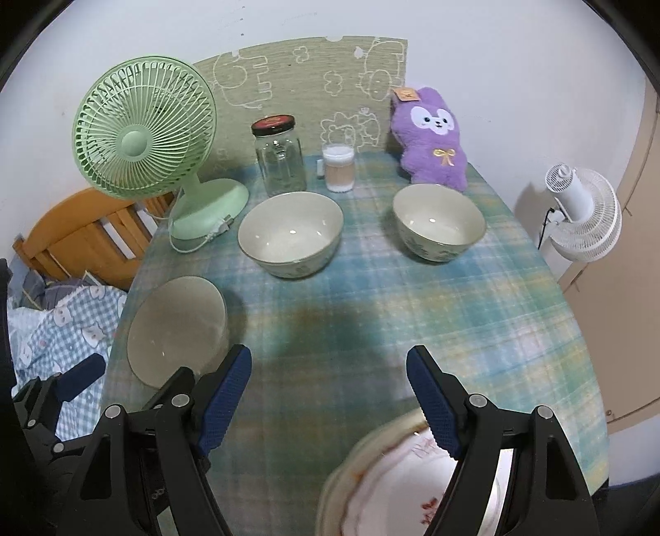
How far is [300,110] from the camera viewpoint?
0.42 metres

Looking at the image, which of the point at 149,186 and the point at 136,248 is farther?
the point at 136,248

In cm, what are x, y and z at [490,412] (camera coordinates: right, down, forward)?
(5.3, 4.2, 6.2)

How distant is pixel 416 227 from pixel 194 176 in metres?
0.38

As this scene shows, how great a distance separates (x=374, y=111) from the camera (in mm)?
428

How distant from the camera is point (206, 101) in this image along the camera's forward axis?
228mm

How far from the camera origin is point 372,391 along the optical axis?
235 millimetres

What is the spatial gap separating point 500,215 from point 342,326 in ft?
1.19

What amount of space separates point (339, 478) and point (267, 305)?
0.21 metres

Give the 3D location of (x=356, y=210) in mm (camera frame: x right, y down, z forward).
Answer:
(45, -116, 400)

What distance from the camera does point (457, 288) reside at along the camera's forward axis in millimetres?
298

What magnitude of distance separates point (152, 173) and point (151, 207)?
32.1 centimetres

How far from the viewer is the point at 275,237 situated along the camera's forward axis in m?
0.33

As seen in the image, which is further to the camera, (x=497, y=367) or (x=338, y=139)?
(x=338, y=139)

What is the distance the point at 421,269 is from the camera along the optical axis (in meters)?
0.32

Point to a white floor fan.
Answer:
[583, 212]

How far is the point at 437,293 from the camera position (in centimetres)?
29.7

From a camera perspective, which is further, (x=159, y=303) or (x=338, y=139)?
(x=338, y=139)
